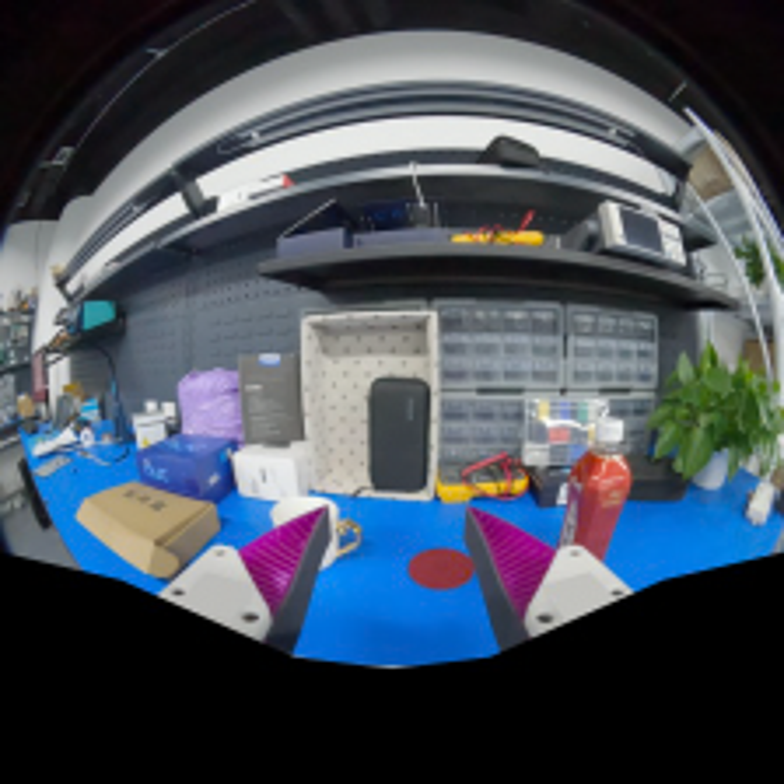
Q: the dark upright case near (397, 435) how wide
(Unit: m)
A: 0.109 metres
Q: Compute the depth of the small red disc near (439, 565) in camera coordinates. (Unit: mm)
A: 360 millimetres
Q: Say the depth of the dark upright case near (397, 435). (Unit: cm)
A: 55.0 centimetres
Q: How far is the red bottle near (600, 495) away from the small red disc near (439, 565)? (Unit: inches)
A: 9.4 inches
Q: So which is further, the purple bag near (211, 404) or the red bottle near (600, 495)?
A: the purple bag
